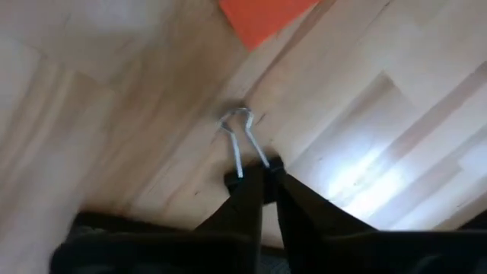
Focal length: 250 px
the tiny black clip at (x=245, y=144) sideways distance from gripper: left: 1.2 centimetres
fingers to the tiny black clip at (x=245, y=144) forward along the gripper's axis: 1.2 centimetres
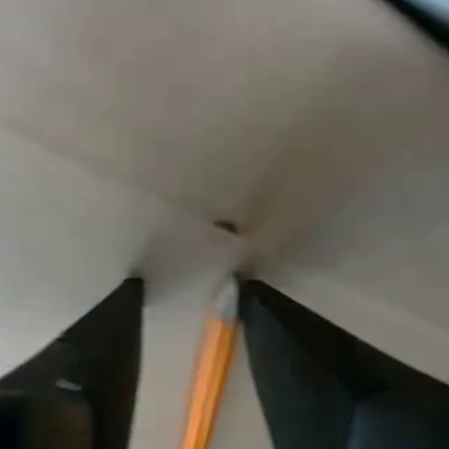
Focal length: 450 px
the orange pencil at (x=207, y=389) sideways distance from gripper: right: 0.3 centimetres
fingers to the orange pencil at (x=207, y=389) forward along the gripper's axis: 0.5 centimetres
